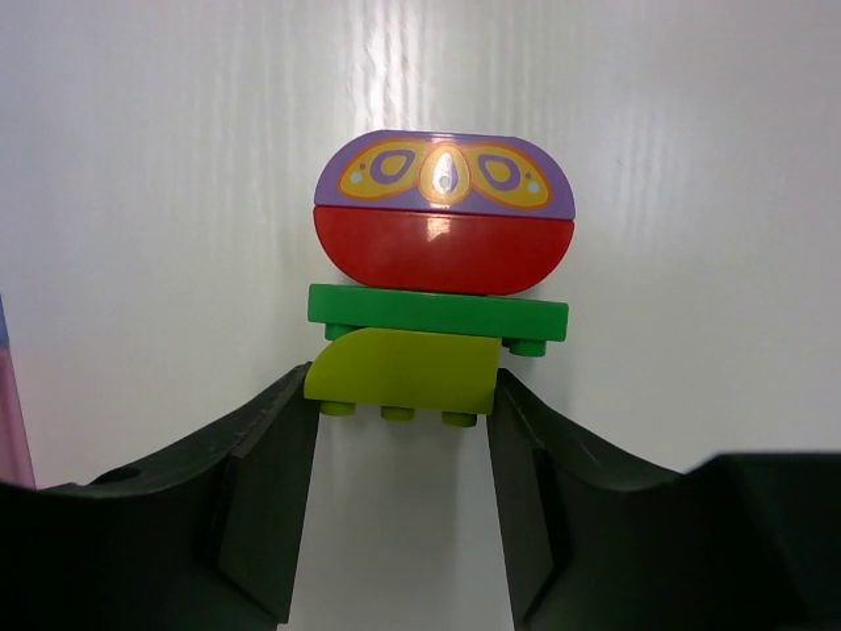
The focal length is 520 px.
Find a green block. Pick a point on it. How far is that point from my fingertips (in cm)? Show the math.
Where the fingertips would meet: pixel (402, 380), depth ≈ 14.9 cm
Green block: pixel (521, 322), depth ≈ 12.3 cm
Ahead = object depth − fingertip depth = 12.3 − 14.9 = -2.6 cm
Right of the fingertips ≈ 3.0 cm
Down from the fingertips ≈ -1.7 cm
Distance = √(ahead² + right² + down²) = √((-2.6)² + 3.0² + (-1.7)²) = 4.3 cm
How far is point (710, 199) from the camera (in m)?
0.162
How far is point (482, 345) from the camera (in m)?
0.123
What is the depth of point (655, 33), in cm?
15.7
